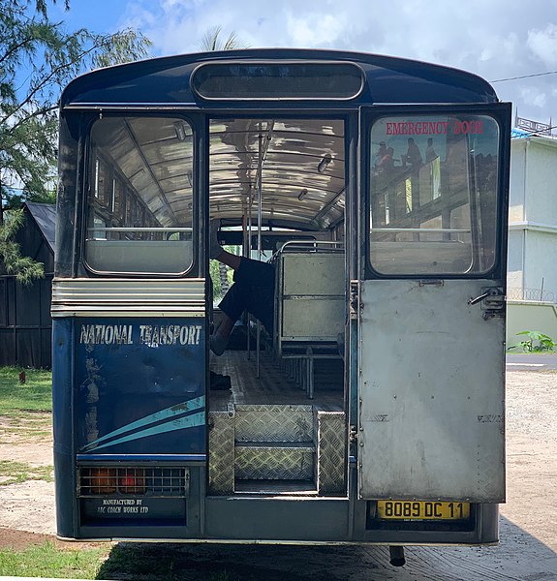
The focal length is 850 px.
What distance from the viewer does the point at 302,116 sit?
16.2ft

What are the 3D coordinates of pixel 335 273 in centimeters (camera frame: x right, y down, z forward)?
(40, -12, 593)

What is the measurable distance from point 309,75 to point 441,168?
94 cm

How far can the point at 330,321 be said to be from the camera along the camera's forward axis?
595 cm

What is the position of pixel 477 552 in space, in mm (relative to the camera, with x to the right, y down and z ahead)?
(1568, 2069, 6691)

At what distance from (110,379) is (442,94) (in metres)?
2.50

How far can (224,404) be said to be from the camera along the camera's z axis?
5.57 metres

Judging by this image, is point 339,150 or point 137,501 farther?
point 339,150

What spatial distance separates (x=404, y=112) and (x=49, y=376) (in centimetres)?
1763

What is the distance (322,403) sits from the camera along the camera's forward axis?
5.70 metres

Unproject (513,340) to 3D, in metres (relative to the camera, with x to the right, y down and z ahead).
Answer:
(9.78, 2.07, 35.22)

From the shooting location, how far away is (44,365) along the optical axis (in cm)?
2311

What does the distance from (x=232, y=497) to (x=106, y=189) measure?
1.98 meters

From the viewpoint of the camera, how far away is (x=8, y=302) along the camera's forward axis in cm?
2331

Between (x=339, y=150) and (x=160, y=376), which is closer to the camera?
(x=160, y=376)

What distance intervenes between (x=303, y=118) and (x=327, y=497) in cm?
221

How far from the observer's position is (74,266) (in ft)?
15.9

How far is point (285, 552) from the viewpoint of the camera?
6.39m

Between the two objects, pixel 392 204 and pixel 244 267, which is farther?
pixel 244 267

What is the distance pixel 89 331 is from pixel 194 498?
3.67 feet

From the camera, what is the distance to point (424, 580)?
5867 mm
